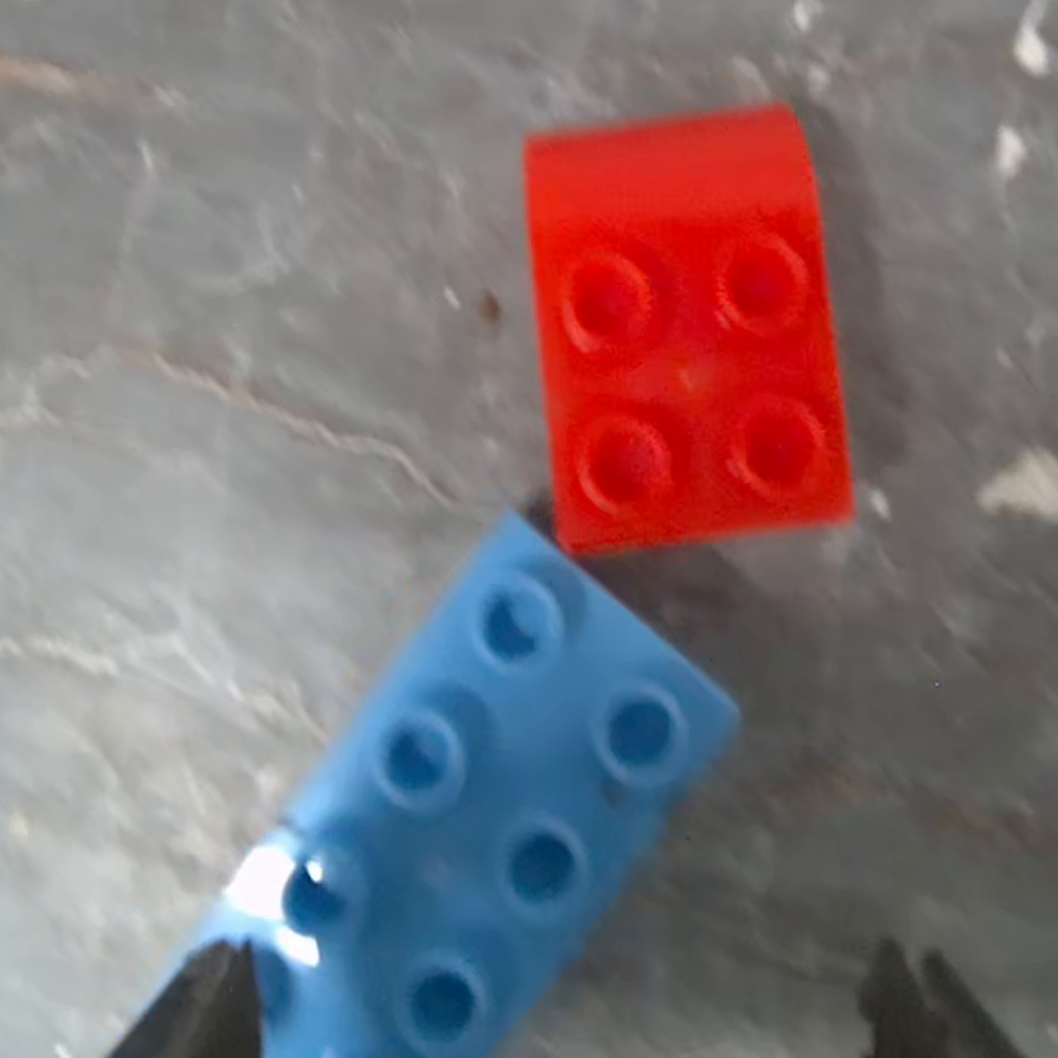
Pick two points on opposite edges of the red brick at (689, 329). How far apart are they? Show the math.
Physical size: about 3.1 cm
Edge pixels: (539, 348), (832, 313)
Apparent size = sqrt((832 - 539)^2 + (348 - 313)^2) = 295 px
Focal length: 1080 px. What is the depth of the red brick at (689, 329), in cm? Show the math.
Distance from the camera = focal length * physical size / apparent size = 1080 * 3.1 / 295 = 11.3 cm
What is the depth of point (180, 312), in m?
0.136
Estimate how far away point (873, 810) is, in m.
0.128
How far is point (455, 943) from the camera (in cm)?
10.7
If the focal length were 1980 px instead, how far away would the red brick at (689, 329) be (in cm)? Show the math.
Distance from the camera = focal length * physical size / apparent size = 1980 * 3.1 / 295 = 20.8 cm
